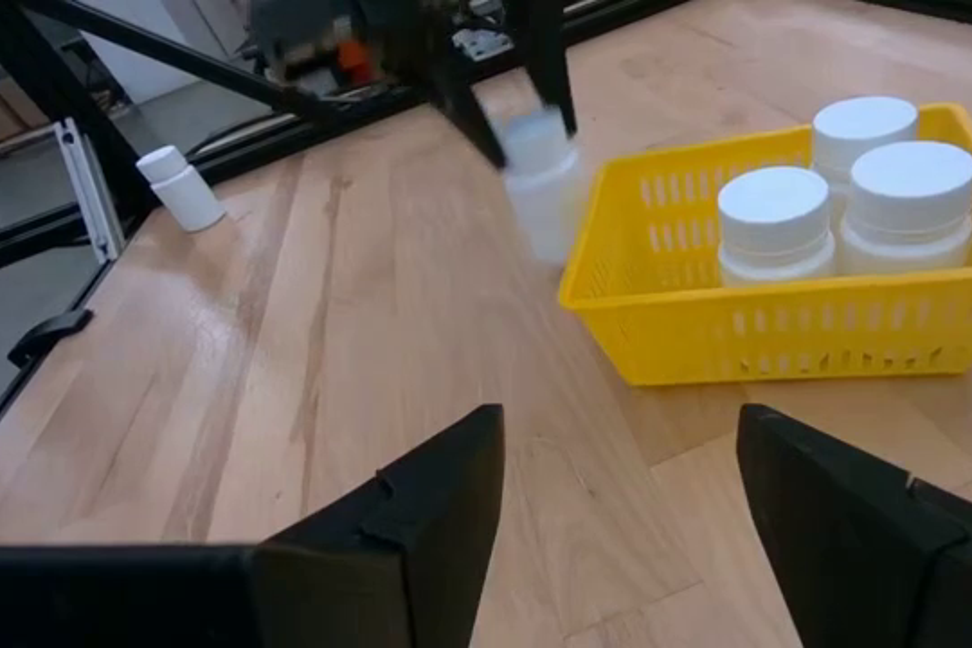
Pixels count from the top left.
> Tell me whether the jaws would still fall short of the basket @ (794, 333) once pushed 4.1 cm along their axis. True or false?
True.
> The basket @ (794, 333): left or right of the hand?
Measured against the claw, the basket @ (794, 333) lies right.
